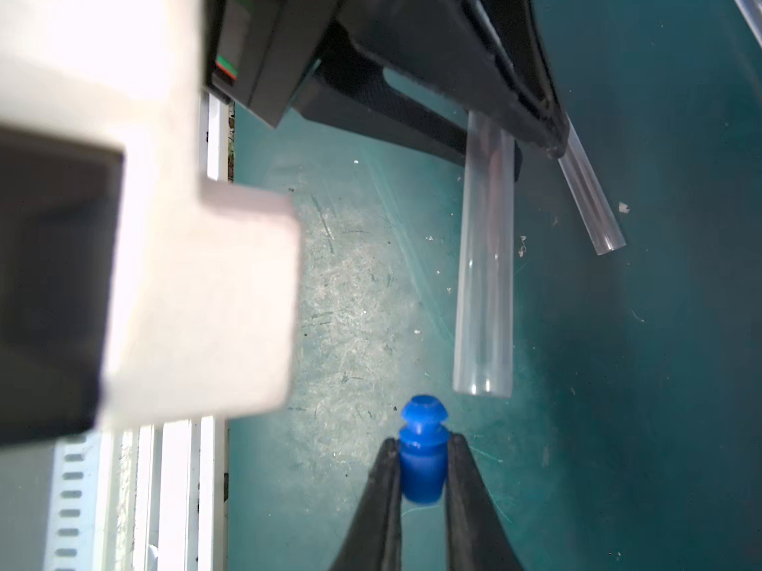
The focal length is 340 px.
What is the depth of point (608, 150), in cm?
20.6
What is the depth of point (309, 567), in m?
0.20
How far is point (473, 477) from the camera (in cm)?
7.7
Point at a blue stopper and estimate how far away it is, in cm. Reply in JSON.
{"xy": [421, 455], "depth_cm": 8.5}
